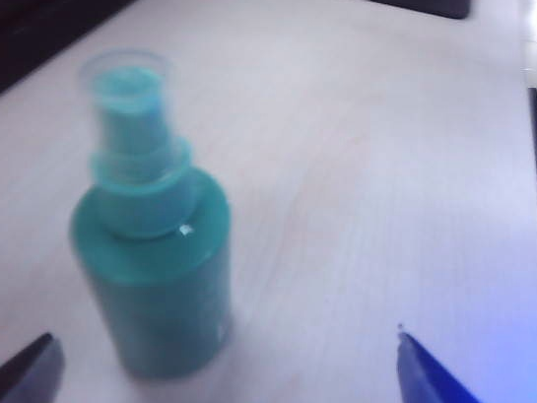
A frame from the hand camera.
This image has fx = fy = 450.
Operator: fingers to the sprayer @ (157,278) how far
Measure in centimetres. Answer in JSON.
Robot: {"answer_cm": 3.0}
